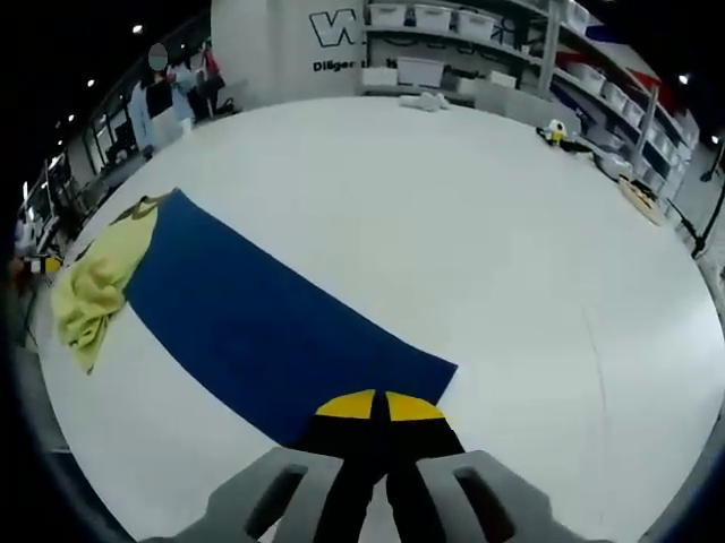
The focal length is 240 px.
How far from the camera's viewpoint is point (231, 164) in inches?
12.85

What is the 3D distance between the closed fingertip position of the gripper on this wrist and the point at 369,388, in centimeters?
1.7

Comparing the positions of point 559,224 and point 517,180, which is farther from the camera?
point 517,180

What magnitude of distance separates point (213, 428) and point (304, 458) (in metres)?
0.10

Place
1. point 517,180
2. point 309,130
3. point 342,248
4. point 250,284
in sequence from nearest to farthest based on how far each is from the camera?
point 250,284 → point 342,248 → point 517,180 → point 309,130

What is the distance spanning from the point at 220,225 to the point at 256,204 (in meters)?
0.05

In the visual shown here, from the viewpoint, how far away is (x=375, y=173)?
27.5 centimetres

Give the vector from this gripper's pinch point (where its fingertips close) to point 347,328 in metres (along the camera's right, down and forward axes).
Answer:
(-0.029, -0.027, 0.017)

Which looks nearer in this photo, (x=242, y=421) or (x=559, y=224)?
(x=242, y=421)

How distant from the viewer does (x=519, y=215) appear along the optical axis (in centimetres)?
23.3

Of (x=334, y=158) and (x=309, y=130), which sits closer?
(x=334, y=158)

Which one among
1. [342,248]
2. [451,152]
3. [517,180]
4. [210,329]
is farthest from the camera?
[451,152]

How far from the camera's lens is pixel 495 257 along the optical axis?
0.19 metres

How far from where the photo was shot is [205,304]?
0.496 feet

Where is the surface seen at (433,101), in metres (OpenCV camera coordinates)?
(0.167, -0.529, 0.535)

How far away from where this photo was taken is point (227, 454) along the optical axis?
93mm

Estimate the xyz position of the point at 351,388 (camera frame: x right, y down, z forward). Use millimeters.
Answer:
(-13, 57, 119)

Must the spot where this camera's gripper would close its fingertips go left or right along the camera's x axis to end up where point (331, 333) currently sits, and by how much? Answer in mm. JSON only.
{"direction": "left", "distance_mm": 38}

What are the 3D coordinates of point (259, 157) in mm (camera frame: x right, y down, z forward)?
(-195, -211, 330)

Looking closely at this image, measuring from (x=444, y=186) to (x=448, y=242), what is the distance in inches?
4.09

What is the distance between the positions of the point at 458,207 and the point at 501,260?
0.08 meters

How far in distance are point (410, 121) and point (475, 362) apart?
534 mm

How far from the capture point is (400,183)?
25.9cm

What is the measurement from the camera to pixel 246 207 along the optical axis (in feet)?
0.77

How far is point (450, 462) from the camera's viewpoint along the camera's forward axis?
54 mm

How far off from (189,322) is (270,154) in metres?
0.32

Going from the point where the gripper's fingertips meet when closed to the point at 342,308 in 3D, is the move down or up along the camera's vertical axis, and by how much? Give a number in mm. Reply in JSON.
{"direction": "up", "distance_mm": 39}
